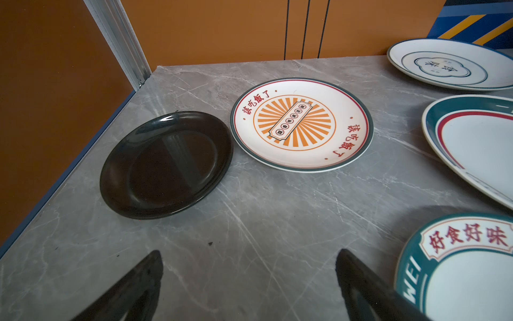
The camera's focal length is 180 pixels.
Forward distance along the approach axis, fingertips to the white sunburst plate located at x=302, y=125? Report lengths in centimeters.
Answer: About 17.3 cm.
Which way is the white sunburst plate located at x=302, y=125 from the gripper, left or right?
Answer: Right.
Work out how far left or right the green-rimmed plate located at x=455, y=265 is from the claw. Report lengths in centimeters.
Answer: 14.9 cm right.
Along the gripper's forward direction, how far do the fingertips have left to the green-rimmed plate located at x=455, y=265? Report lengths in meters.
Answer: About 0.021 m.
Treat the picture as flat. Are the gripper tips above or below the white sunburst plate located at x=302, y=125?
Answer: Below.
